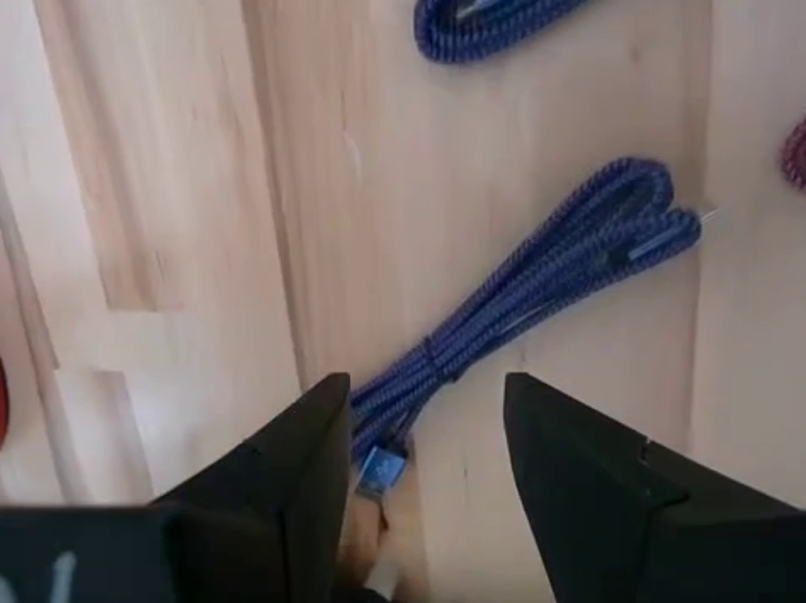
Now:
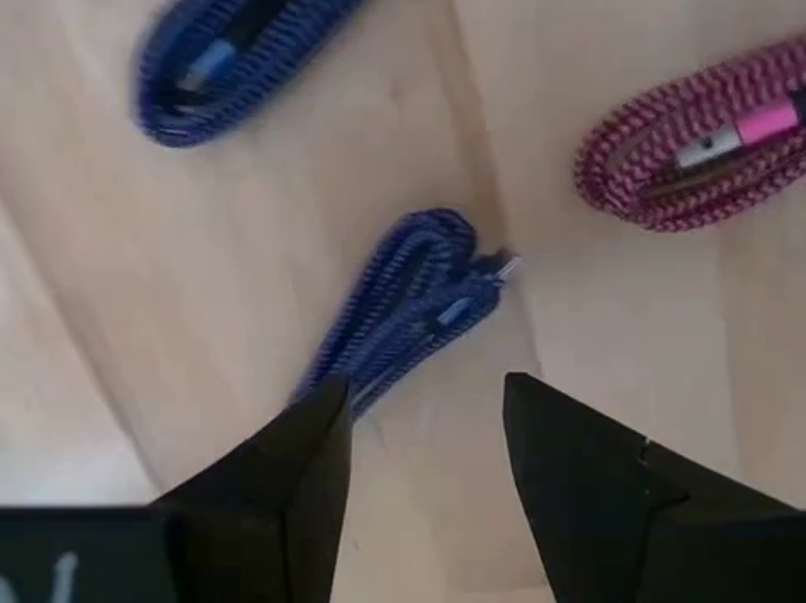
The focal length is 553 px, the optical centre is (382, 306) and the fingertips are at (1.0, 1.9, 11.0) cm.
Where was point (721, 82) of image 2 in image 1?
out of view
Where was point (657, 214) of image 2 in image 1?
out of view
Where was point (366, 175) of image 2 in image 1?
[589, 120]
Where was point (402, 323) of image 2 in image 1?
[586, 255]
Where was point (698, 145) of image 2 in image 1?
out of view
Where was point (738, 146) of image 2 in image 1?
out of view
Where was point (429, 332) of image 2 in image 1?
[613, 265]
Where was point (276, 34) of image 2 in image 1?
out of view
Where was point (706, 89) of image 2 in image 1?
out of view
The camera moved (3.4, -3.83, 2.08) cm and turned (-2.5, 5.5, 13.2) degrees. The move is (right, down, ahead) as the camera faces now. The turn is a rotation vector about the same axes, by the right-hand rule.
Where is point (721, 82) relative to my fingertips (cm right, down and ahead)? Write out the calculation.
Same point in image 1: out of view, so can't triangulate
Estimated depth ≈ 11.5 cm
Right of the camera ≈ 7.2 cm
Down from the camera ≈ -4.7 cm
From the fingertips = (right, down, depth) - fingertips = (7.2, -4.7, 11.5) - (1.0, 1.9, 11.0) = (6.2, -6.6, 0.5) cm
Between the fingers? no
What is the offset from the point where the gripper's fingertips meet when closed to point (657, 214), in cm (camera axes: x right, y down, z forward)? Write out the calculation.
Same point in image 1: out of view, so can't triangulate
Estimated depth ≈ 12.3 cm
Right of the camera = (x - centre x) * depth / focal length = (657 - 382) * 12.3 / 553 = 6.1 cm
Down from the camera = (y - centre y) * depth / focal length = (214 - 306) * 12.3 / 553 = -2.0 cm
From the fingertips = (right, down, depth) - fingertips = (6.1, -2.0, 12.3) - (1.0, 1.9, 11.0) = (5.1, -3.9, 1.3) cm
Between the fingers? no
